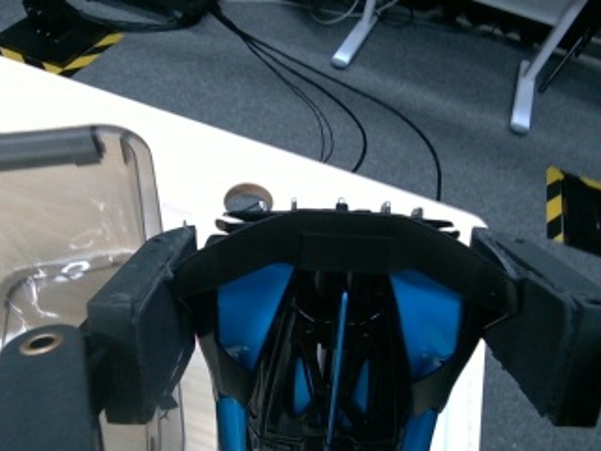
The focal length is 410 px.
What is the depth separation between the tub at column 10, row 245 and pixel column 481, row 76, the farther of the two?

Around 144 centimeters deeper.

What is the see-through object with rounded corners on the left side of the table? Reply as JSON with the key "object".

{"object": "clear plastic container"}

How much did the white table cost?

I can't tell what the table cost from what I can see.

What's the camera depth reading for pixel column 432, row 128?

152 centimeters or so.

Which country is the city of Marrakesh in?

Marrakesh is in Morocco.

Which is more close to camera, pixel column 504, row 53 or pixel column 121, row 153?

Pixel column 121, row 153 is closer.

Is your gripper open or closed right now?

It looks open.

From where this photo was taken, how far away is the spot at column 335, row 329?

The camera is 9 centimeters from the spot at column 335, row 329.

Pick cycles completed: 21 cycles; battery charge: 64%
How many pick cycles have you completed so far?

21 cycles

